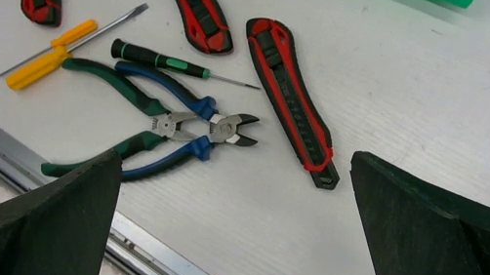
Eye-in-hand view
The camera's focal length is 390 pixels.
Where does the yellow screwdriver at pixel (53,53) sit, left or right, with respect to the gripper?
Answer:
Left.
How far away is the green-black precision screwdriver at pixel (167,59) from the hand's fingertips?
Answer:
22.0 centimeters.
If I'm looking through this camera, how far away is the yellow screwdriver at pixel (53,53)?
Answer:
37.5 centimeters.
